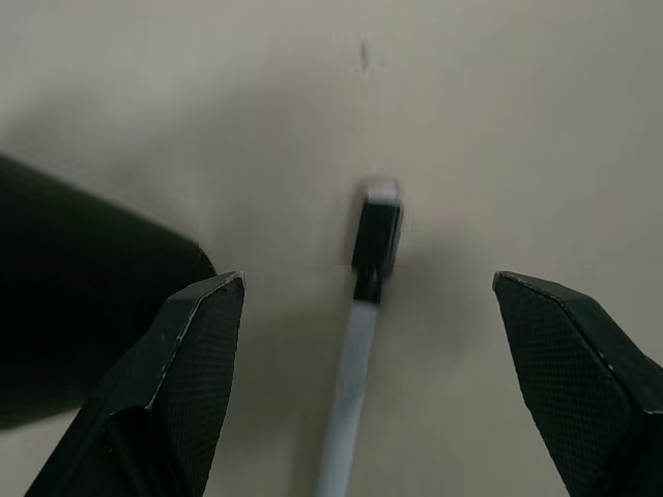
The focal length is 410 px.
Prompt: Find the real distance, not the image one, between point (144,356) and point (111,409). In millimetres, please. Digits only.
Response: 9

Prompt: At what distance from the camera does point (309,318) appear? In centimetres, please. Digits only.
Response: 13.3

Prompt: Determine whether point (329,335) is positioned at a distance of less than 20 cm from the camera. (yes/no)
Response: yes

